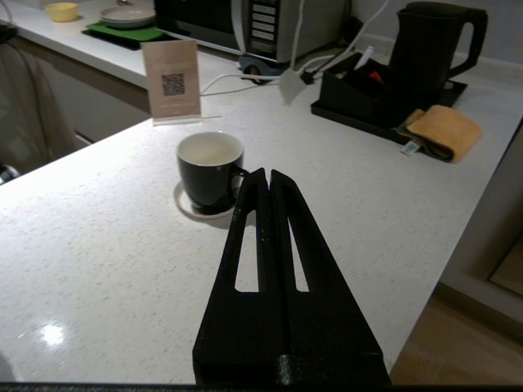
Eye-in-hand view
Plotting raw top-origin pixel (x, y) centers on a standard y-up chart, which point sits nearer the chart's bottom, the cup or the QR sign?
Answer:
the QR sign
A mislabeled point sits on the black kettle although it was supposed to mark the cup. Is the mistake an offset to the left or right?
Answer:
right
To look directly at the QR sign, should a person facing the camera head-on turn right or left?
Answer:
right
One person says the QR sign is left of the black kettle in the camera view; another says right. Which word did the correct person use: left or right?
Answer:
left
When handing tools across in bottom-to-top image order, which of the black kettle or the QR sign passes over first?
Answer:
the QR sign
